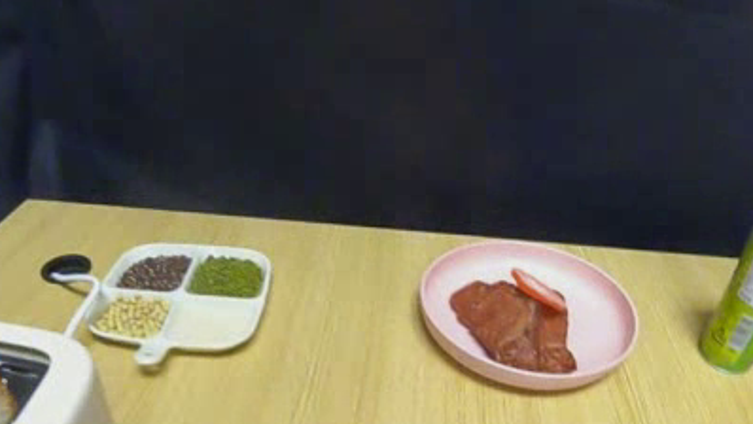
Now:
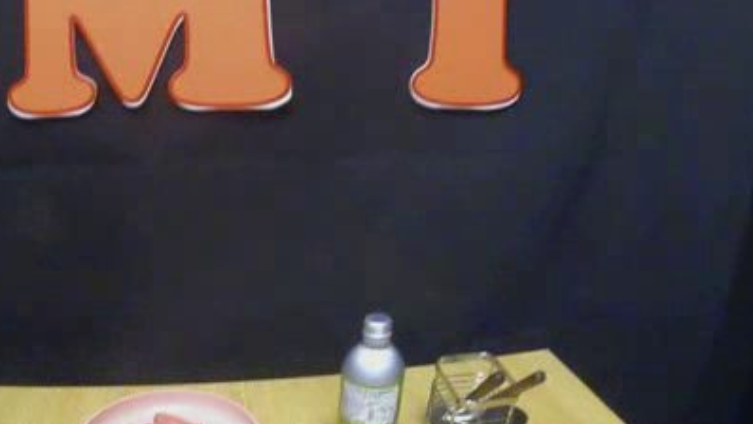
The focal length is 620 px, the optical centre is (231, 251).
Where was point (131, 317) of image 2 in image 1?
[459, 159]
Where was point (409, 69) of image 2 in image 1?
out of view
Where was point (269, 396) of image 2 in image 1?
[618, 267]
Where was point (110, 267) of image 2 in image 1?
[446, 97]
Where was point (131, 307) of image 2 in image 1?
[461, 148]
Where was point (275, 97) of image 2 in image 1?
out of view
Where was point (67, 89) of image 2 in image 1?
out of view
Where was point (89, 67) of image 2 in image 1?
out of view
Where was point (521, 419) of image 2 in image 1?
out of view
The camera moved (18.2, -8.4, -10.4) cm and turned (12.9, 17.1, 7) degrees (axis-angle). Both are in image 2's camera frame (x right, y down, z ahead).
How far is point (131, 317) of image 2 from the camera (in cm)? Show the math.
Match in image 1: (459, 159)
Lens distortion: too large to triangulate
Estimated depth ~ 84.9 cm
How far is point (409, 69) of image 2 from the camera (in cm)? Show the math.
Match in image 1: out of view, so can't triangulate
Estimated depth ~ 71.0 cm
